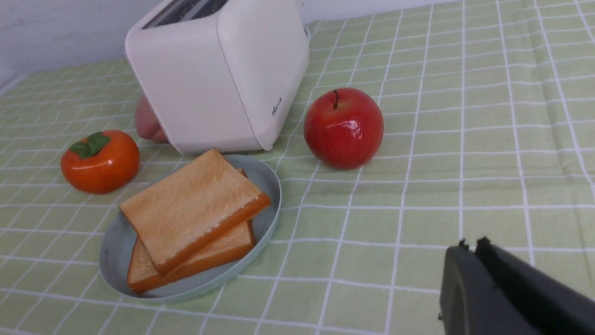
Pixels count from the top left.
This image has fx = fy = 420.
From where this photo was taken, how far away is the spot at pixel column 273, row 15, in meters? Roughly 0.487 meters.
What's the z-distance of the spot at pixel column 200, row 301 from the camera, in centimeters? The depth is 36.2 centimeters.
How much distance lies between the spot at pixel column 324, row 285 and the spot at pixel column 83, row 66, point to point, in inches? approx 34.5 inches
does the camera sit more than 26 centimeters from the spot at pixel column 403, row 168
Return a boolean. True
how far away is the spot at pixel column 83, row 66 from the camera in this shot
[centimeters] 96.0 centimeters, roughly.
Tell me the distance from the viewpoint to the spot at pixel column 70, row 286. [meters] 0.418 meters or so.
